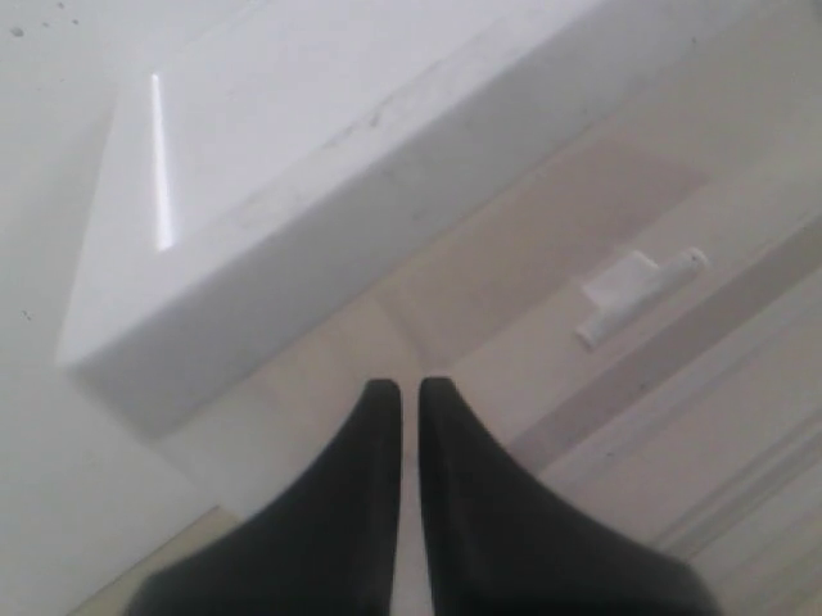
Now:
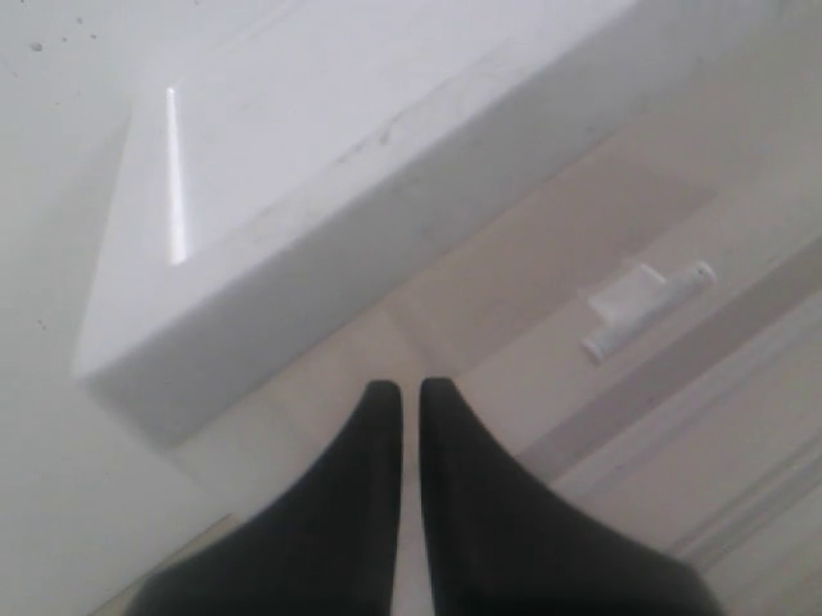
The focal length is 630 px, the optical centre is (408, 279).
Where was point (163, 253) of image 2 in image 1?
[149, 240]
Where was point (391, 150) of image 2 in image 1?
[381, 133]
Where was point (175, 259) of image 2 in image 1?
[161, 246]
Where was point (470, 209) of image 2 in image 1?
[463, 193]
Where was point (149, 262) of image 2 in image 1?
[135, 249]
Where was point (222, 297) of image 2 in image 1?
[210, 283]
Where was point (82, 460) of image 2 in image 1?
[72, 452]
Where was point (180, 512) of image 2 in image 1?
[172, 504]
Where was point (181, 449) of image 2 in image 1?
[170, 440]
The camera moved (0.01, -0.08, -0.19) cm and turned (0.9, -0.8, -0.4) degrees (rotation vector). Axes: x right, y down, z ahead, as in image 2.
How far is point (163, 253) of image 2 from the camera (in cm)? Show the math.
In image 1: (149, 240)
Lens distortion: small
With the camera's turn undone = (149, 240) rotated by (-0.9, 0.8, 0.4) degrees = (160, 248)
Disparity in y = 248 - 253 = -5 px, too small to triangulate
Depth ≈ 12.8 cm
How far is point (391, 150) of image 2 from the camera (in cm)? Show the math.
In image 1: (381, 133)
Lens distortion: small
With the camera's turn undone = (381, 133) rotated by (-0.9, 0.8, 0.4) degrees = (391, 143)
Disparity in y = 143 - 150 = -7 px, too small to triangulate
Depth ≈ 10.8 cm
